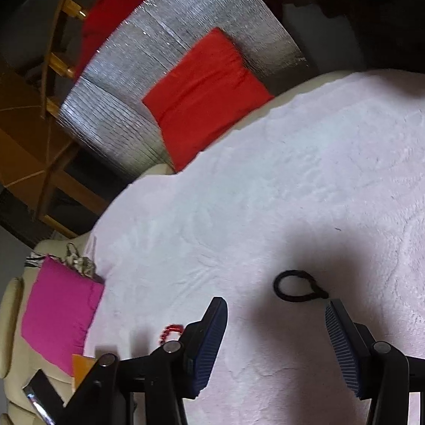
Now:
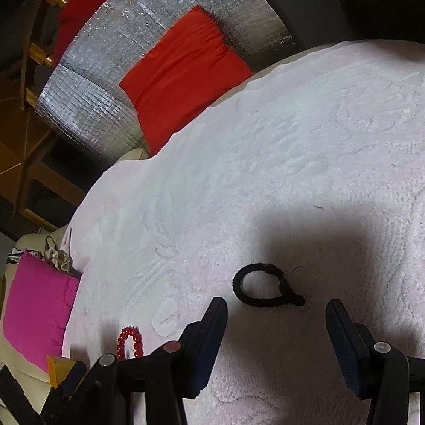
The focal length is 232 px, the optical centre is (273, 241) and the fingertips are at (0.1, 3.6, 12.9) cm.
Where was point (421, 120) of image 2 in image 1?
[416, 159]
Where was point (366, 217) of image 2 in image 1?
[371, 237]
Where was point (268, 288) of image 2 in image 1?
[301, 288]
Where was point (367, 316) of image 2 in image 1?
[370, 305]
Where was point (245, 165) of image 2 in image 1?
[278, 192]
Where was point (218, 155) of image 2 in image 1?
[253, 180]
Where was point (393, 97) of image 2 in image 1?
[396, 136]
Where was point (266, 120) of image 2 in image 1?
[293, 151]
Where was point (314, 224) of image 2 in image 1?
[335, 242]
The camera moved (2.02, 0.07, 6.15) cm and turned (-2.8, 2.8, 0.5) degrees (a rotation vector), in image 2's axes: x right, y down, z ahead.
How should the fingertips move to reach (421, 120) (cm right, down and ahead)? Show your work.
Match in image 1: (416, 159)
Lens distortion: too large to triangulate
Depth by eye ≈ 14.5 cm
Right of the camera ≈ 12.3 cm
Down from the camera ≈ -10.1 cm
Offset = (right, down, depth) - fingertips = (12.3, -10.1, 14.5) - (0.1, 3.6, 12.9) = (12.2, -13.7, 1.6) cm
If I closed now, would that point be between the fingertips? no
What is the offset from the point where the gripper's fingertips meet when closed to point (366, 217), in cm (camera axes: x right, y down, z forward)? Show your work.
Match in image 1: (371, 237)
Lens distortion: small
Without the rotation = (371, 237) rotated by (2.8, -2.8, -0.5) degrees = (358, 225)
Shift in x = 358 - 366 = -8 px, too small to triangulate
Depth by eye ≈ 14.1 cm
Right of the camera ≈ 6.0 cm
Down from the camera ≈ -1.5 cm
Offset = (right, down, depth) - fingertips = (6.0, -1.5, 14.1) - (0.1, 3.6, 12.9) = (5.9, -5.1, 1.2) cm
If I closed now, would that point be between the fingertips? no
